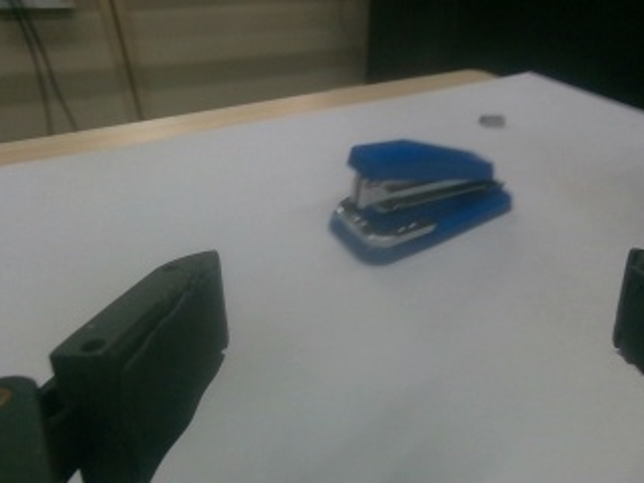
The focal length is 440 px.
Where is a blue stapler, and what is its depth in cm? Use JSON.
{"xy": [429, 194], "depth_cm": 28.3}
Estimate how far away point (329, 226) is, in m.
0.288
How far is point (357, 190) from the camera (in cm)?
26.2
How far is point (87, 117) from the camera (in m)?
1.259
